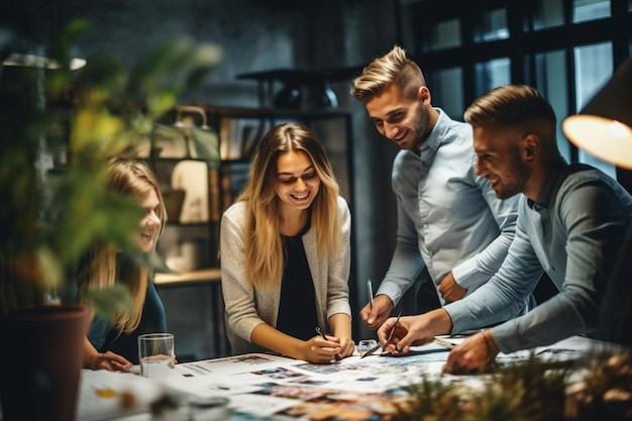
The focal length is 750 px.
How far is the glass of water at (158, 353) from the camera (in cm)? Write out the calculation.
Edges: (156, 333), (156, 379)
Physical span ≈ 12.4 cm
Apparent span = 379 - 333 = 46 px
Depth = focal length × physical span / apparent span = 750 × 12.4 / 46 = 202.2 cm
